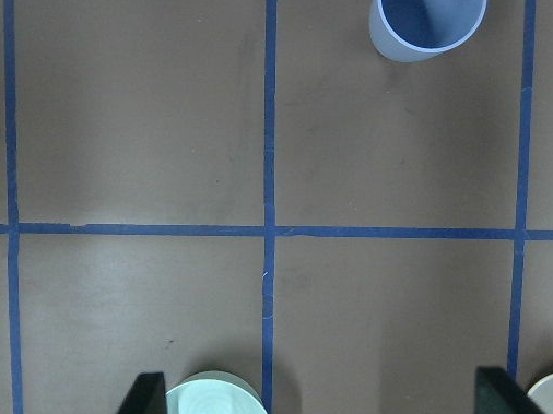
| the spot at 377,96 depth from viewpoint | 18 in |
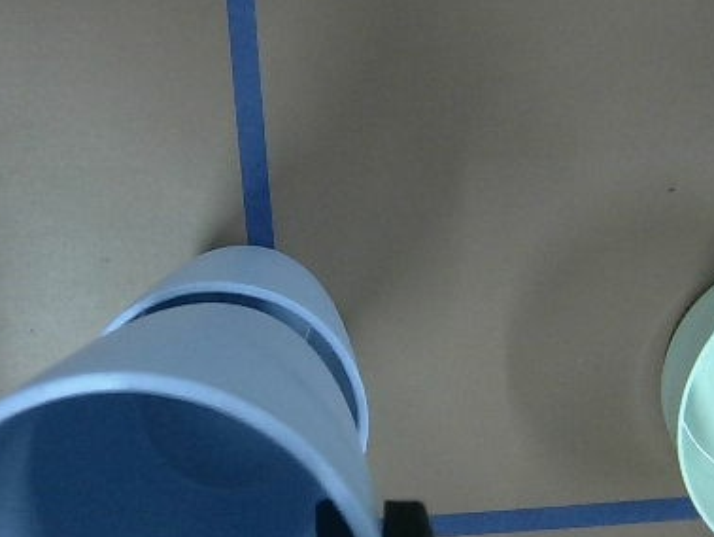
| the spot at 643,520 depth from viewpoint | 14 in |
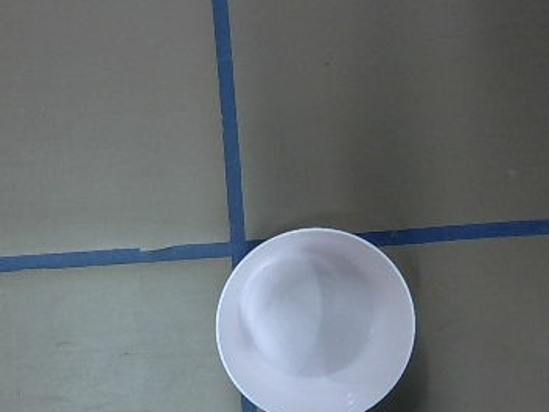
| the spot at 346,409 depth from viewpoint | 17 in |
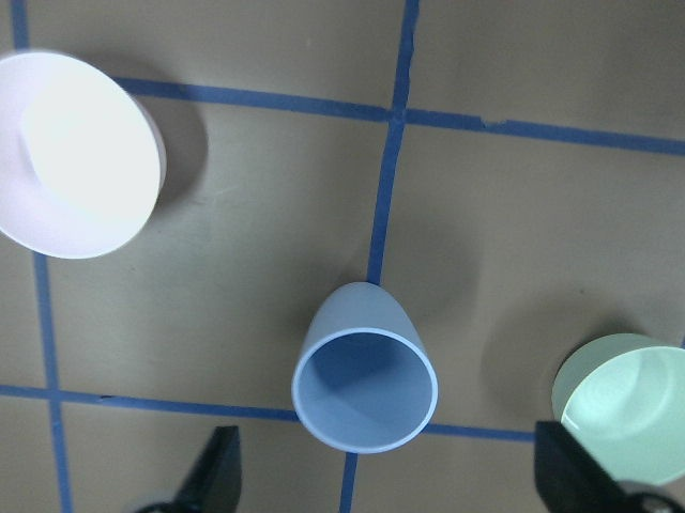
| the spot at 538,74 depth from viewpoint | 13 in |
